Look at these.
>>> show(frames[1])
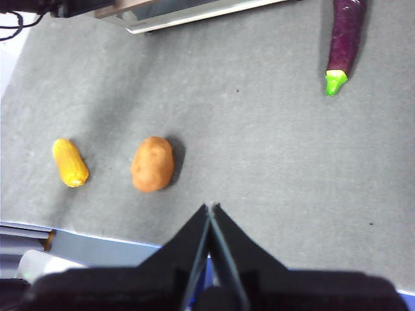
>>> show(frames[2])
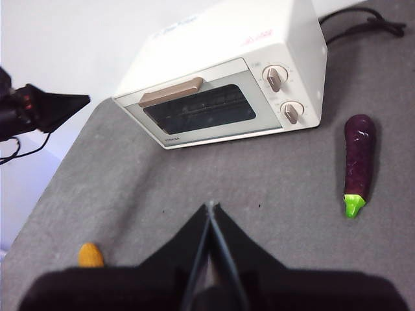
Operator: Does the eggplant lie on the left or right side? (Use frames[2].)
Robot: right
